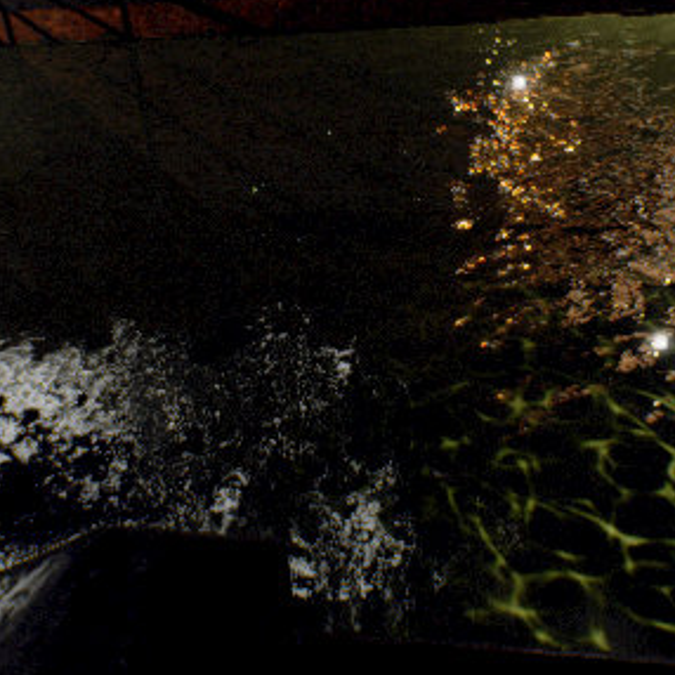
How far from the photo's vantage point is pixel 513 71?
34.1ft

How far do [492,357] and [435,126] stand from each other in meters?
3.50

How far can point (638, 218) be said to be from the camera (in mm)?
11430

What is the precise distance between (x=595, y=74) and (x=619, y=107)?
2.10ft

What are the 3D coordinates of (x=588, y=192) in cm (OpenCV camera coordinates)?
(390, -232, 1166)

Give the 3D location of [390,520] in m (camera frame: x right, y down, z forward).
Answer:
(0.56, 1.88, 8.60)

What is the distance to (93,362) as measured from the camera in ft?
36.4

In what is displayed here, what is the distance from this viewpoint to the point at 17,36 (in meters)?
10.8

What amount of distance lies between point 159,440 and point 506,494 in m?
4.34

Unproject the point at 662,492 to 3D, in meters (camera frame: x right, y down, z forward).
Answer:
(3.57, 1.61, 8.87)

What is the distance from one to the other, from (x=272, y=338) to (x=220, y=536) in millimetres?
9382

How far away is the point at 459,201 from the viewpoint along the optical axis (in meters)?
11.8

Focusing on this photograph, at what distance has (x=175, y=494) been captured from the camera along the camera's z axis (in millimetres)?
9318

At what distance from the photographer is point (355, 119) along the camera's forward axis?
437 inches

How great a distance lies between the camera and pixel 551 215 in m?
11.6

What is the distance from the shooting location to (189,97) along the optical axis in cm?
1115

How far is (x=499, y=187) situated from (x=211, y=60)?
4.82 metres
